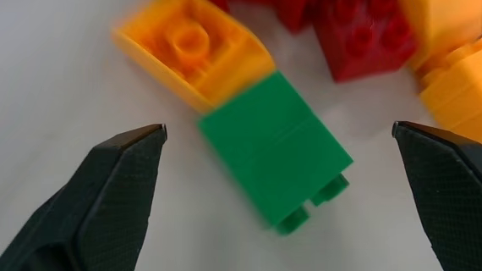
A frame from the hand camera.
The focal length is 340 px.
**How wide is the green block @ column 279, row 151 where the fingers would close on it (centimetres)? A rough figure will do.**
I'd say 5 cm.

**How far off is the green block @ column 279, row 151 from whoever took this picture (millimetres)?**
Depth: 113 mm.

